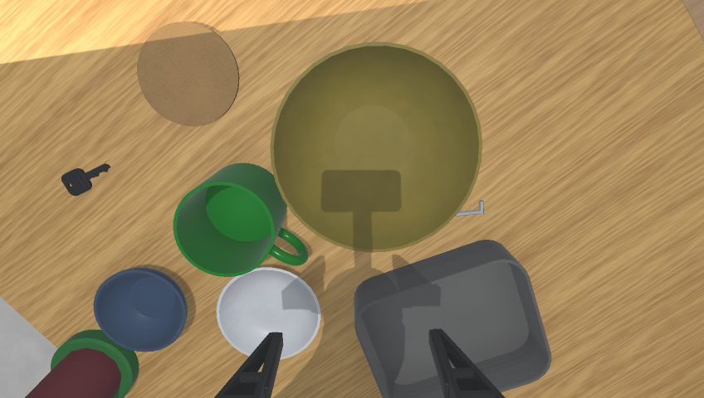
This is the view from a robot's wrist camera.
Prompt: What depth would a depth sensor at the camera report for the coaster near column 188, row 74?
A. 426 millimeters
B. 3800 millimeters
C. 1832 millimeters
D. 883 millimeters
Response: A. 426 millimeters

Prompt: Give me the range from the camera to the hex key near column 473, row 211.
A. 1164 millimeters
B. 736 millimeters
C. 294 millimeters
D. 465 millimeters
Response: D. 465 millimeters

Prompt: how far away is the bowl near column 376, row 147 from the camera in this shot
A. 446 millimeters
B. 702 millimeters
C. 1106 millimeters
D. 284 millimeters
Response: A. 446 millimeters

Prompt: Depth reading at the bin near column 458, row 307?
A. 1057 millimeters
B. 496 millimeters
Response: B. 496 millimeters

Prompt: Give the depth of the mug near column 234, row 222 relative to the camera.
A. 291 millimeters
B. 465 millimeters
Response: B. 465 millimeters

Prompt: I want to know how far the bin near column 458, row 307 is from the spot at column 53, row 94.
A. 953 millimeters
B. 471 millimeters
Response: B. 471 millimeters

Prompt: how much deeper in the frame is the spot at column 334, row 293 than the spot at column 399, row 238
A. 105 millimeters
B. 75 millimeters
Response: B. 75 millimeters

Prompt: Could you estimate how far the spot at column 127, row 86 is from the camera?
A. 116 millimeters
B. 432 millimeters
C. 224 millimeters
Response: B. 432 millimeters

